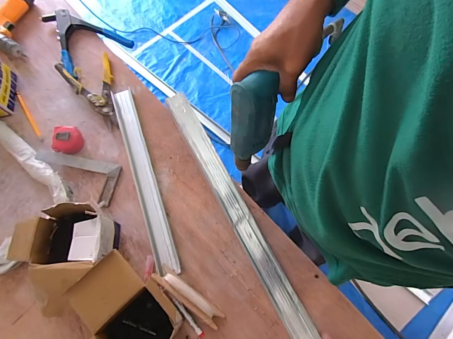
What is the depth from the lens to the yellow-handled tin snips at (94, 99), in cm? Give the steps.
Opposite edges: (102, 54), (118, 125)
True size parallel to the image plane ≈ 18.7 cm
Size in the image = √((118 - 102)² + (125 - 54)²) = 73 px
Focal length ≈ 290 px
Depth = focal length × true size / size in the image = 290 × 18.7 / 73 = 74.3 cm
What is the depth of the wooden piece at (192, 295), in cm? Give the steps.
Opposite edges: (152, 273), (217, 328)
True size parallel to the image plane ≈ 17.2 cm
Size in the image = √((217 - 152)² + (328 - 273)²) = 85 px
Depth = focal length × true size / size in the image = 290 × 17.2 / 85 = 58.7 cm
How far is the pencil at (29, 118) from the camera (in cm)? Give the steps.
Opposite edges: (17, 92), (42, 140)
True size parallel to the image plane ≈ 14.2 cm
Size in the image = √((42 - 17)² + (140 - 92)²) = 54 px
Depth = focal length × true size / size in the image = 290 × 14.2 / 54 = 76.3 cm
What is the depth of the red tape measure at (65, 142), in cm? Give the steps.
Opposite edges: (51, 140), (84, 140)
True size parallel to the image plane ≈ 8.0 cm
Size in the image = 84 - 51 = 33 px
Depth = focal length × true size / size in the image = 290 × 8.0 / 33 = 70.3 cm
